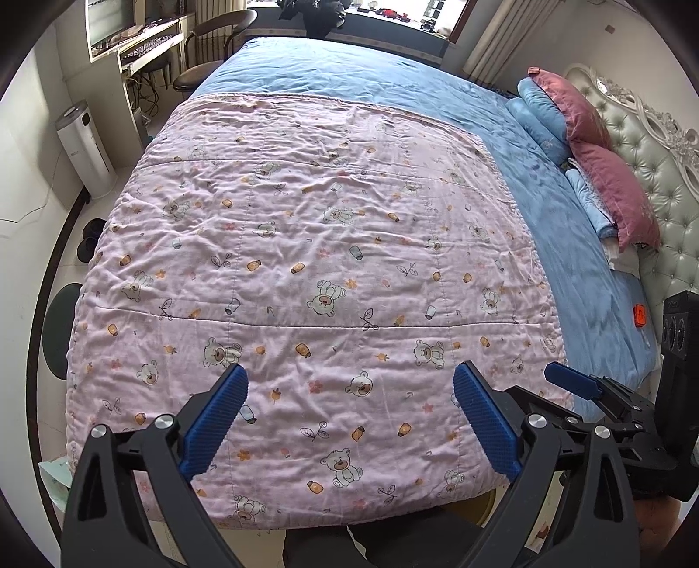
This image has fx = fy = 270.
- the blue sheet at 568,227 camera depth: 29.2 inches
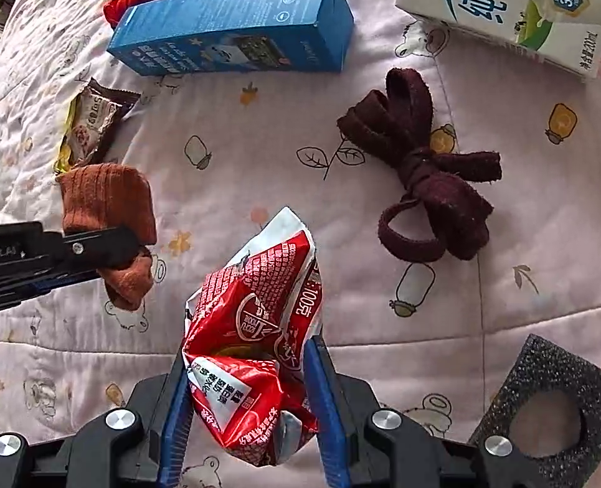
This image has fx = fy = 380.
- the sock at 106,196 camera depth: 7.1 inches
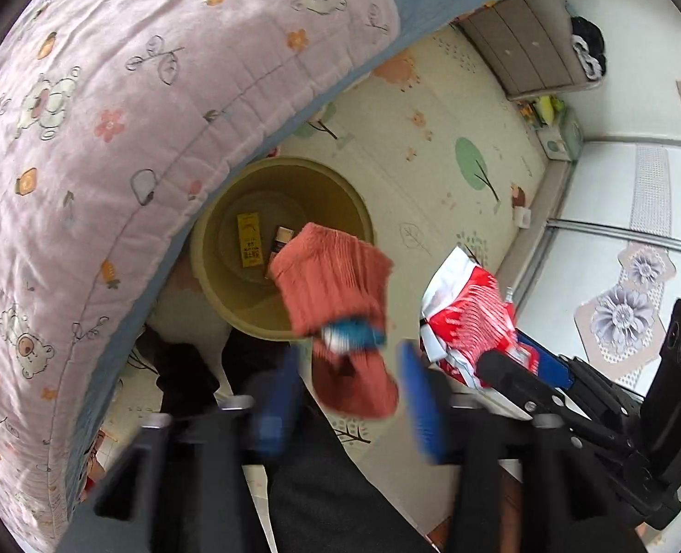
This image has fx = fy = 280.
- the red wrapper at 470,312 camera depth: 5.4 inches
